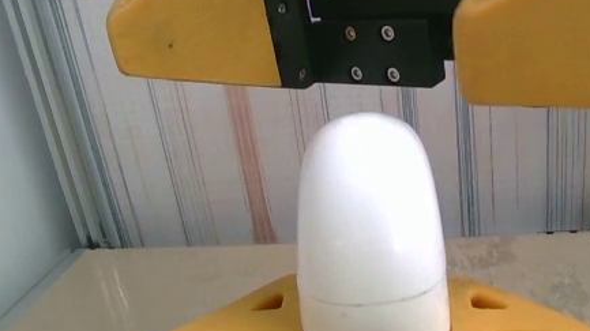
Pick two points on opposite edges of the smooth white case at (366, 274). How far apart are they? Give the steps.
Actual span ≈ 2.0 cm
Edge pixels: (297, 280), (446, 269)
Span in the image = sqrt((446 - 297)^2 + (280 - 269)^2) = 149 px
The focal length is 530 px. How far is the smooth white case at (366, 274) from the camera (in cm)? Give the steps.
Distance from the camera = focal length * actual span / span in the image = 530 * 2.0 / 149 = 7.1 cm
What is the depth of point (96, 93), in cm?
72.8
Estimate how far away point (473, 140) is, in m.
0.704
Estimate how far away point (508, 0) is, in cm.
8.1
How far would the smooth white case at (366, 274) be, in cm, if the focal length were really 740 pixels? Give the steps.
Distance from the camera = focal length * actual span / span in the image = 740 * 2.0 / 149 = 9.9 cm
